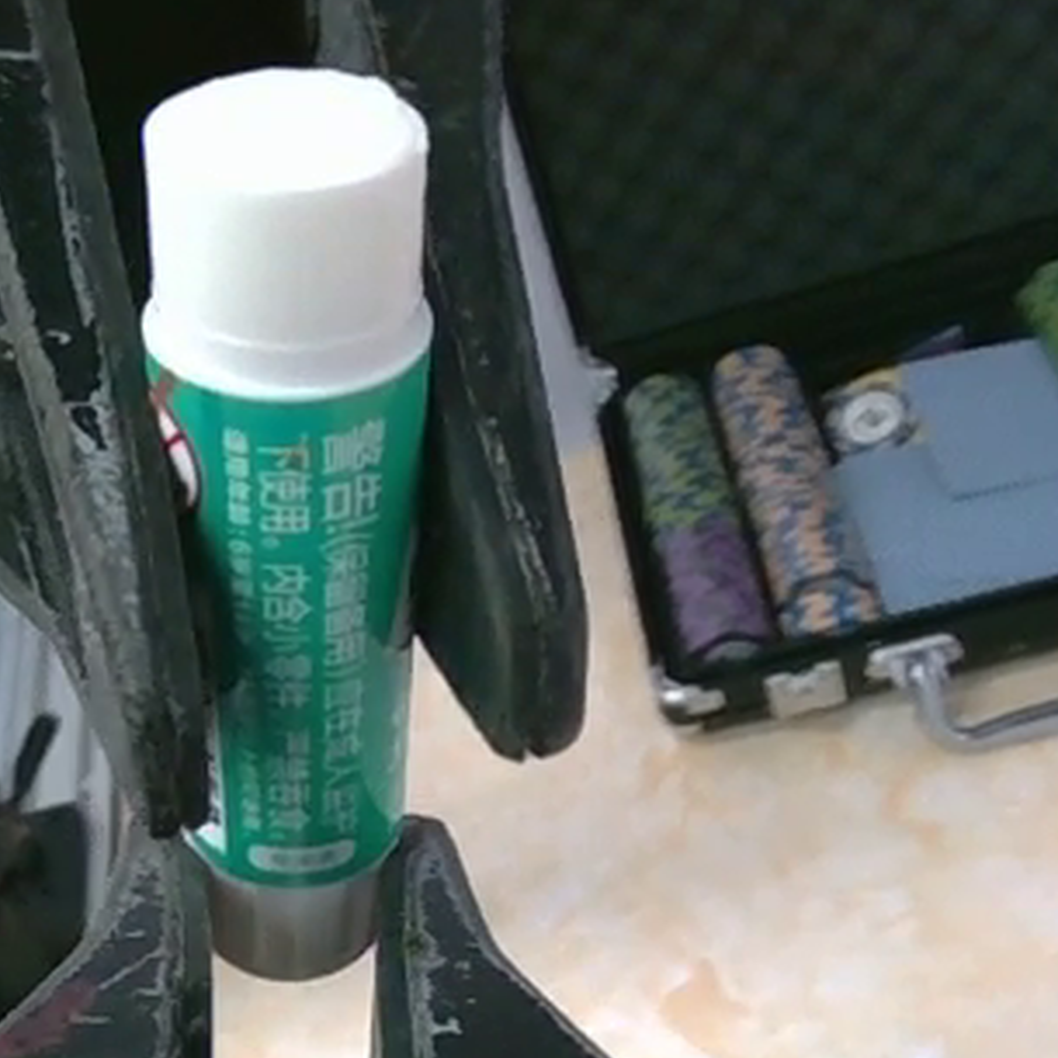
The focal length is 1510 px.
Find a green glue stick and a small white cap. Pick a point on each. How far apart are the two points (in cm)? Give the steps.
Green glue stick: at (286, 320), depth ~ 9.1 cm
Small white cap: at (286, 147), depth ~ 8.8 cm
Gap in the image plane ~ 1.0 cm
Depth gap = 9.1 - 8.8 = 0.3 cm
Distance = sqrt(gap in the image plane**2 + depth gap**2) = sqrt(1.0**2 + 0.3**2) = 1.0 cm
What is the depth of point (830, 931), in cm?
56.3
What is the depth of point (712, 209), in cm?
71.1
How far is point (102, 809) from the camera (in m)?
0.73
